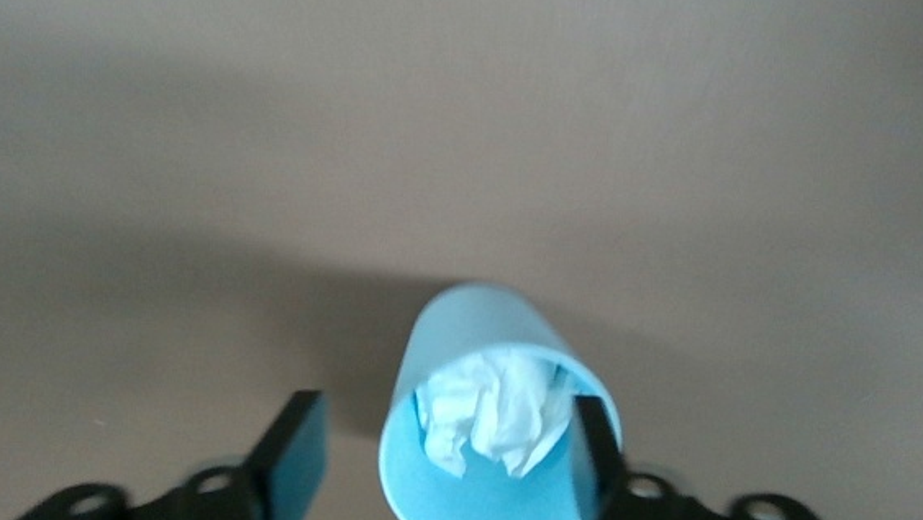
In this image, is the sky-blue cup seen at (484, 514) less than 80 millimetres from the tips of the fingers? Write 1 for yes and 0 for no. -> 1
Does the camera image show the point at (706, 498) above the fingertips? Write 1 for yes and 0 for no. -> 0
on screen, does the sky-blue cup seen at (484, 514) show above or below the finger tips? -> below
